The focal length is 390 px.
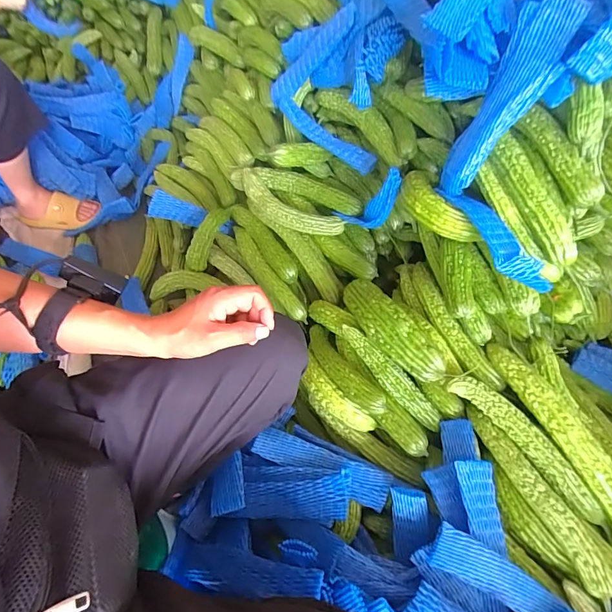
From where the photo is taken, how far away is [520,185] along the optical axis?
587mm

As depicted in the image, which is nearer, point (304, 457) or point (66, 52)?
point (304, 457)

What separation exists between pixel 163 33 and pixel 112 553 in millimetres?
1786

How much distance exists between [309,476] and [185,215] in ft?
2.069

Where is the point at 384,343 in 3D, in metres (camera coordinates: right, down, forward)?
(0.131, 0.063, 0.647)

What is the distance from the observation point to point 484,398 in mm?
617

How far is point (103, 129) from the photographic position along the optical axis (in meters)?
1.304

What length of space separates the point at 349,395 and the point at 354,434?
0.280 feet

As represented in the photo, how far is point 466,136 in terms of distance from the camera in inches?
22.85

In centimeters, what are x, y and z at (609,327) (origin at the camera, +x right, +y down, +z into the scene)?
(65.2, 4.6, 83.3)

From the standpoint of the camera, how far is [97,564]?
1.169 feet

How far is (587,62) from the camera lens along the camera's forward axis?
485 millimetres

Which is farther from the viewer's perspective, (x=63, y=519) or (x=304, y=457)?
(x=304, y=457)

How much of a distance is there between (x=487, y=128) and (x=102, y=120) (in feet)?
4.136

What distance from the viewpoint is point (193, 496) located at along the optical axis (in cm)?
66.4

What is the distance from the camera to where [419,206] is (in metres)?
0.634

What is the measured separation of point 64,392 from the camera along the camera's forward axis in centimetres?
45.2

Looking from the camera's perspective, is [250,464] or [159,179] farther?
[159,179]

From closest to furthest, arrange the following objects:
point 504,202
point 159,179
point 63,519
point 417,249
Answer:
1. point 63,519
2. point 504,202
3. point 417,249
4. point 159,179

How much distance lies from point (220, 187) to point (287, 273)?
374 mm

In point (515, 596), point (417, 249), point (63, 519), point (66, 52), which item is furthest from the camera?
point (66, 52)

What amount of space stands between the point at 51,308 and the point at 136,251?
2.836 feet

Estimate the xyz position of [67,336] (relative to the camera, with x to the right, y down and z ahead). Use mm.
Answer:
(-243, 31, 400)
